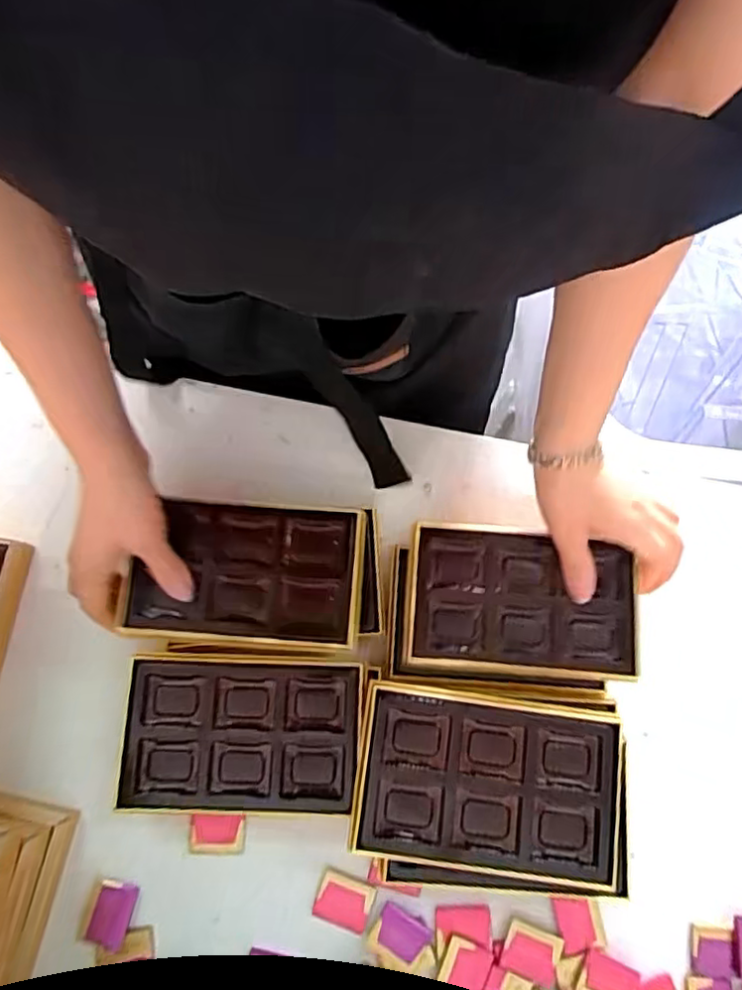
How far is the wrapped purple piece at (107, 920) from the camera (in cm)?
46.1
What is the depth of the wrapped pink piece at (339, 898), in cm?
46.8
